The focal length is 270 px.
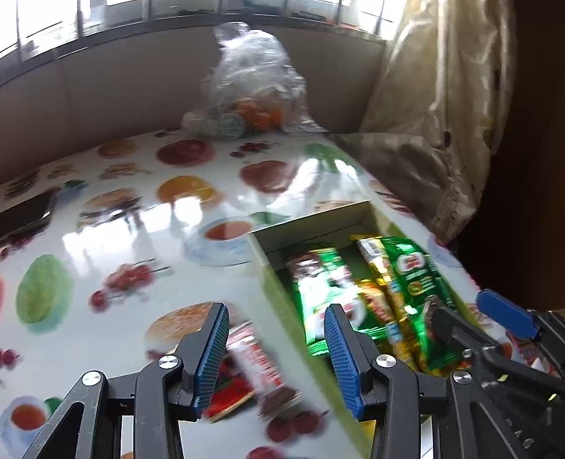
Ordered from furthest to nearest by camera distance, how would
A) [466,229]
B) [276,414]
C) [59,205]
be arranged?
[466,229], [59,205], [276,414]

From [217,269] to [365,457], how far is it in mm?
208

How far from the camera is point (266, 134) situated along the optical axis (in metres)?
0.459

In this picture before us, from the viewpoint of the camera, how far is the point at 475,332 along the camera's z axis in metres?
0.109

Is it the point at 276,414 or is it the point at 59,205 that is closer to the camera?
the point at 276,414

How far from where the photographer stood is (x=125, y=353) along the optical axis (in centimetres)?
17.1

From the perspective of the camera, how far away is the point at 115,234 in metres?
0.258

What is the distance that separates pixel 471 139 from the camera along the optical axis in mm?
486

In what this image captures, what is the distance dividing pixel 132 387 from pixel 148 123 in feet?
1.696

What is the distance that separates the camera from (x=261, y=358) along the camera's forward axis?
0.172 m

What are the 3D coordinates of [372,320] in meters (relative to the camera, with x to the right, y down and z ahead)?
(0.065, 0.064, 0.174)

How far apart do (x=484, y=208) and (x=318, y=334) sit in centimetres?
78.3

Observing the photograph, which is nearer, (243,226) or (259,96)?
(243,226)

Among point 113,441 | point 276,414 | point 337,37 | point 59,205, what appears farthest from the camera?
point 337,37

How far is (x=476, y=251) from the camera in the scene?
2.242 feet

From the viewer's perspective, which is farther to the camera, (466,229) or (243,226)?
(466,229)

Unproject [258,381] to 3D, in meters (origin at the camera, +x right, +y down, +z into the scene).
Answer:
(-0.016, 0.102, 0.158)

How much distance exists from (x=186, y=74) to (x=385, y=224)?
1.472ft

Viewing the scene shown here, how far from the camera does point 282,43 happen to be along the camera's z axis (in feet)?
1.558

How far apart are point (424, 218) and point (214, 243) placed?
515 mm

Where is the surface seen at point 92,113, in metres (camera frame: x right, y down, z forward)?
(-0.362, -0.230, 0.382)

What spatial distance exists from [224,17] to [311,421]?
0.624m

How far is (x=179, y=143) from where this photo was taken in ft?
1.355
